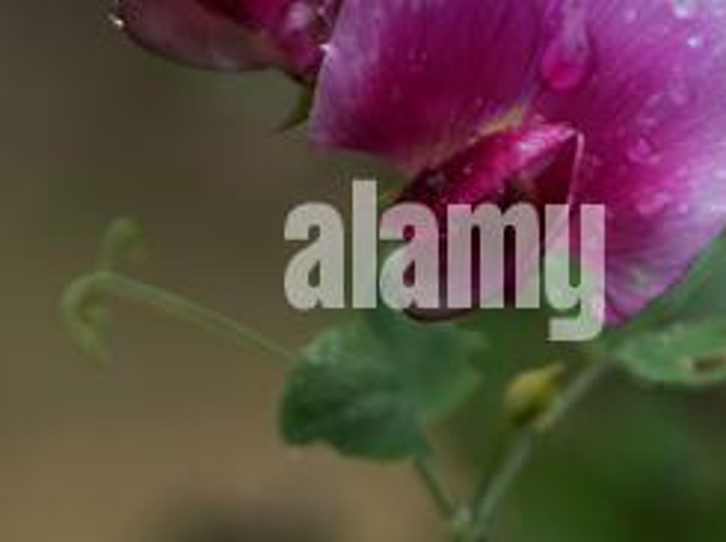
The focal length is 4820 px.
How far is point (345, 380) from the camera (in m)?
0.35
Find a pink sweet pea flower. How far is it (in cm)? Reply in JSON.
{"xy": [573, 69], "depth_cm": 31.3}
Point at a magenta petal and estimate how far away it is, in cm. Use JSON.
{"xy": [680, 96], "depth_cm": 30.8}
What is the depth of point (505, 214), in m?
0.31
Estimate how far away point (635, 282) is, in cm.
31.2
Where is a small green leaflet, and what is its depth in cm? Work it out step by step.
Pixel: (377, 383)
Edge pixels: (282, 416), (478, 345)
Size in pixels = √((478 - 282)² + (416 - 345)²) = 208 px
True size ≈ 1.5 cm
Distance from the camera = focal length · true size / size in pixels = 4820 · 1.5 / 208 = 34.8 cm
